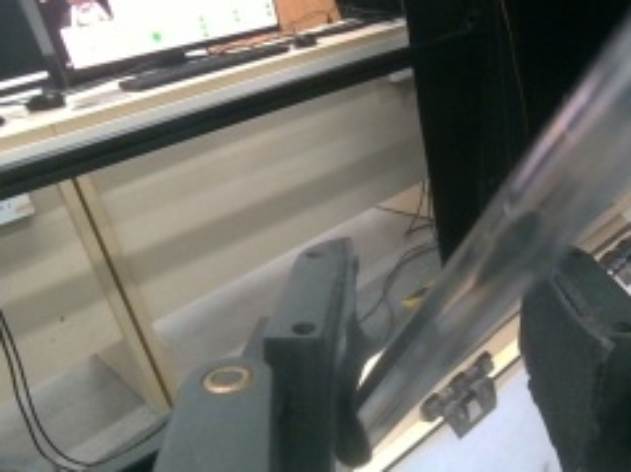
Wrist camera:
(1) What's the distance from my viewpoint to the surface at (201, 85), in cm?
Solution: 125.8
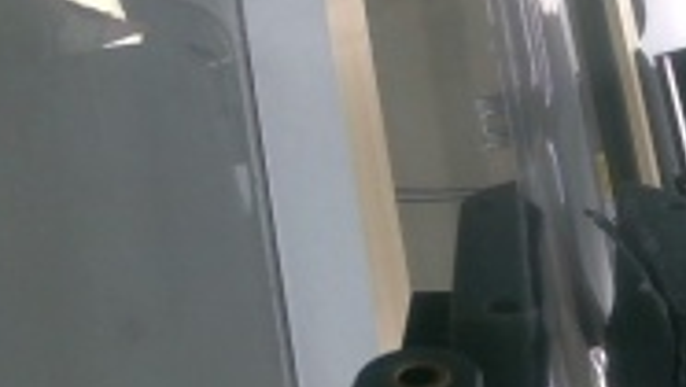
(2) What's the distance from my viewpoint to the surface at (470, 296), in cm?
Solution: 8.3
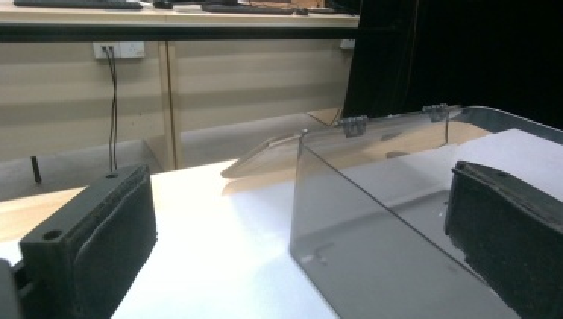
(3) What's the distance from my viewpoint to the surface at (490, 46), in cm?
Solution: 113.1
